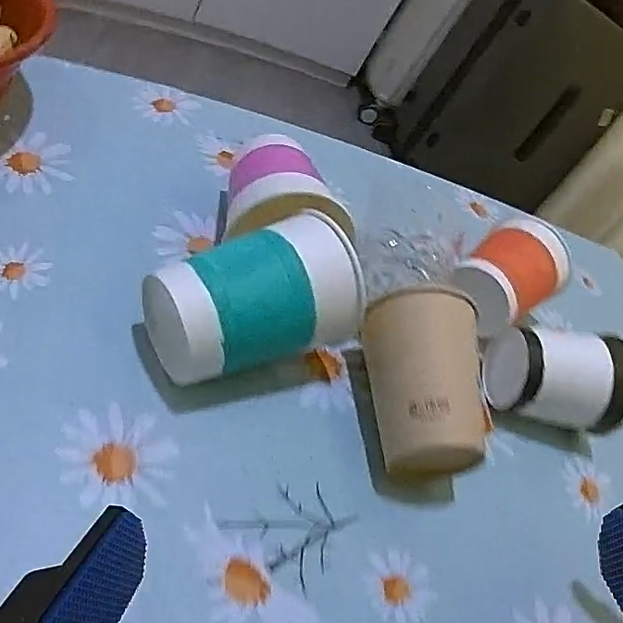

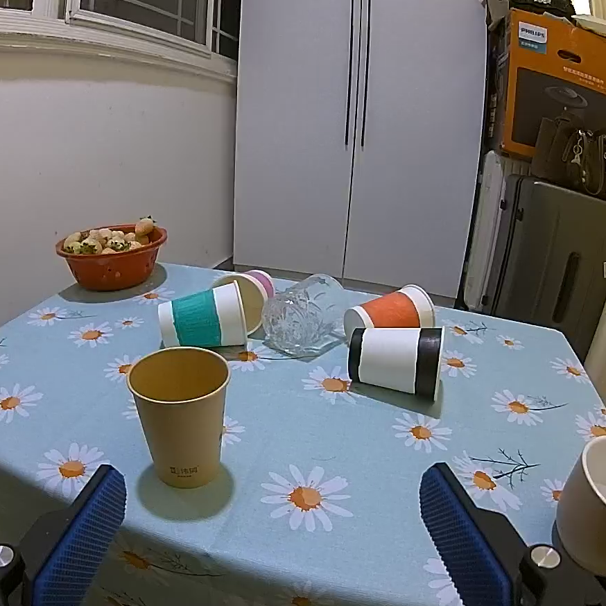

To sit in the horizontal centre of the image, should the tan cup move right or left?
Right
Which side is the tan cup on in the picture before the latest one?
Right
